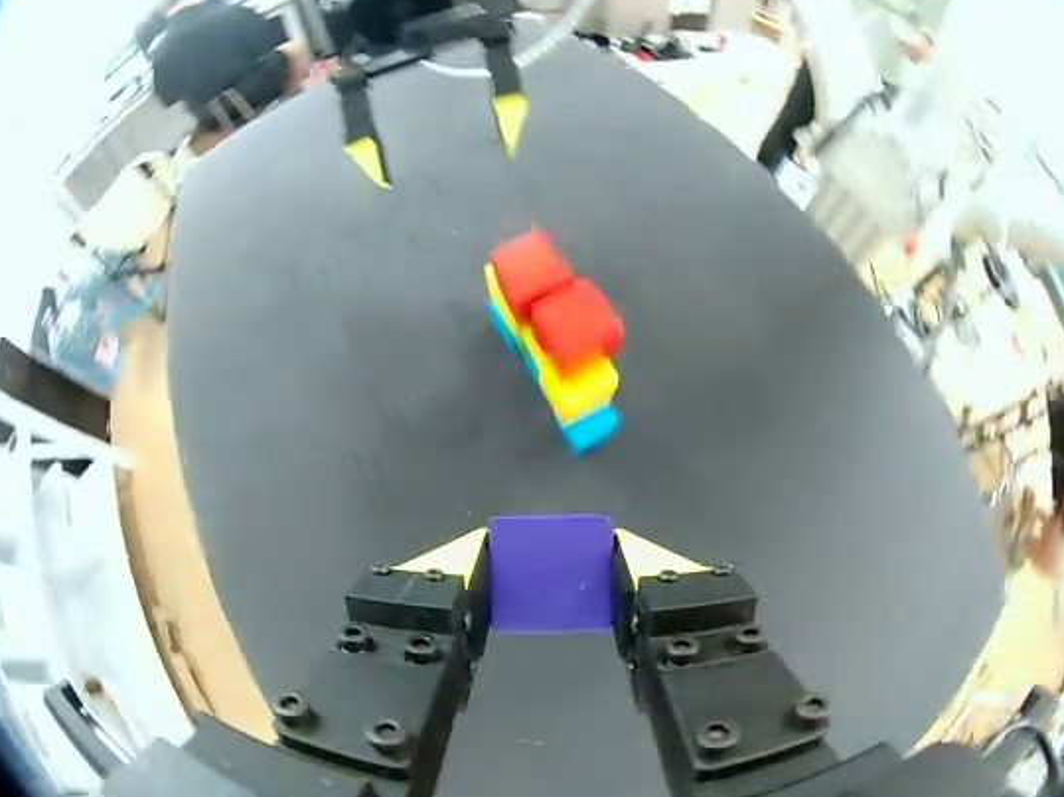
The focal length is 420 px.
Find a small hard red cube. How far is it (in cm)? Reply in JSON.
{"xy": [577, 328], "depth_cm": 18.4}
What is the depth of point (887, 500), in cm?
26.4
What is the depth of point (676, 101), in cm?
44.2
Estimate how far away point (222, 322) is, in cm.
31.8
